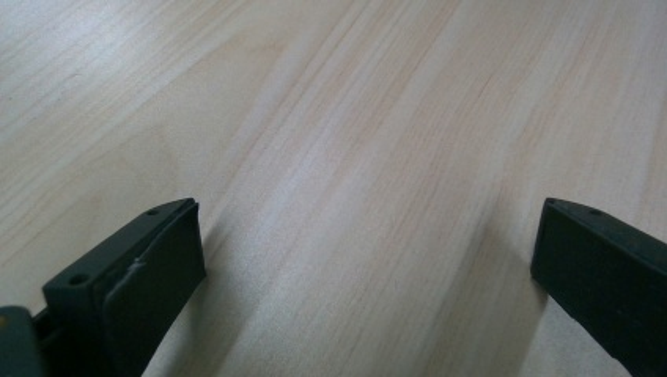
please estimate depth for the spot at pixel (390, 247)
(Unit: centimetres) 9.9 cm
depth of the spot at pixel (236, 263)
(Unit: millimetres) 97 mm
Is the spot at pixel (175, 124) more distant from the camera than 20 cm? no
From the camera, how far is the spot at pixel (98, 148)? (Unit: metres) 0.112 m
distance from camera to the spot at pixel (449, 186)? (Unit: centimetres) 10.7 cm
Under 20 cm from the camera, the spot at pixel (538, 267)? yes
